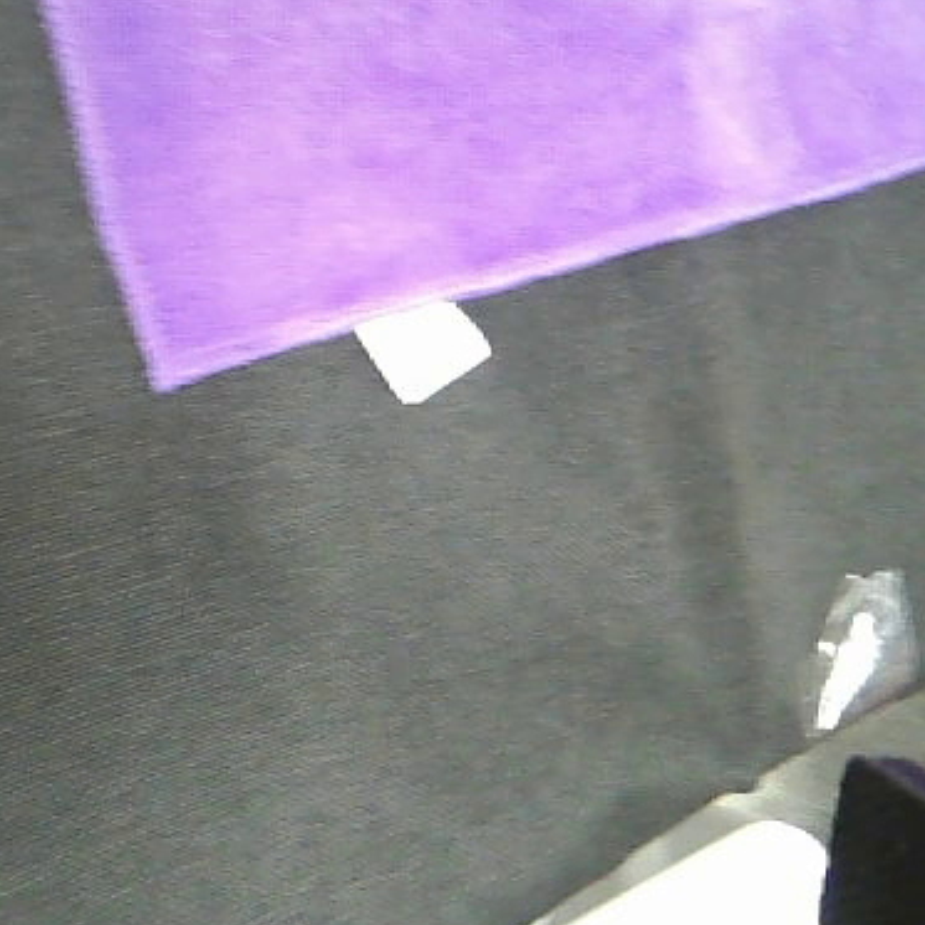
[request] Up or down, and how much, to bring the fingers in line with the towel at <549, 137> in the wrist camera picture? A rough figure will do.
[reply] 5 cm up
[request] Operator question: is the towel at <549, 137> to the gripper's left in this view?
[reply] no
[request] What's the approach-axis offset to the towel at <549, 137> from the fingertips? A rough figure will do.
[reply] 23 cm
